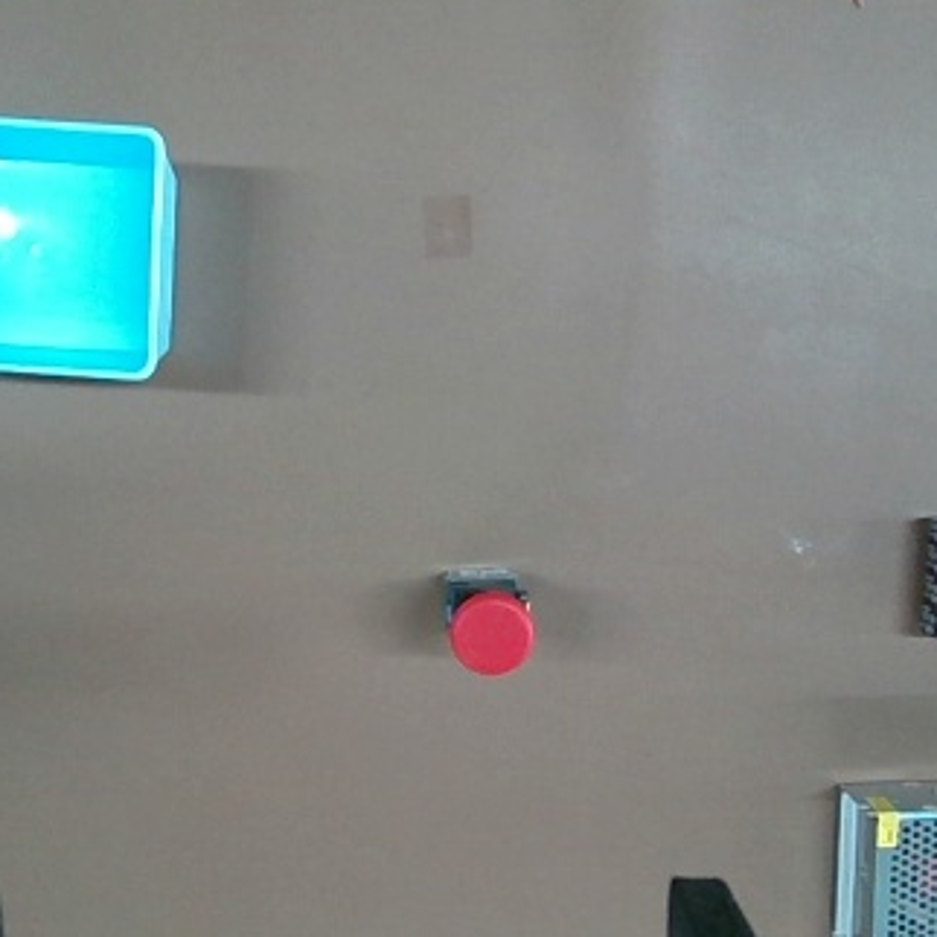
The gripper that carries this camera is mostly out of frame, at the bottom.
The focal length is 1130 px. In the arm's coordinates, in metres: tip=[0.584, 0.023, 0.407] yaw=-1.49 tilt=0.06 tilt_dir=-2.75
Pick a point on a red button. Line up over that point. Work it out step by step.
Red button: pixel (493, 630)
Where the gripper would land: (377, 485)
Gap right in the picture: about 0.052 m
Gap up in the picture: about -0.055 m
Picture right, in the arm's axes = (cos(yaw), sin(yaw)) = (cos(-1.49), sin(-1.49)) = (0.081, -0.997)
Picture up, in the arm's axes = (-sin(yaw), cos(yaw)) = (0.997, 0.081)
Move = gap right * picture right + gap up * picture up = 0.052 * (0.081, -0.997) + (-0.055) * (0.997, 0.081) = (-0.051, -0.056) m
New position = tip + move = (0.584, 0.023) + (-0.051, -0.056) = (0.533, -0.033) m
Length of the move = sqrt((-0.051)^2 + (-0.056)^2) = 0.076 m
Lined up before moving (within 0.02 m)? 0.076 >= 0.02, so no
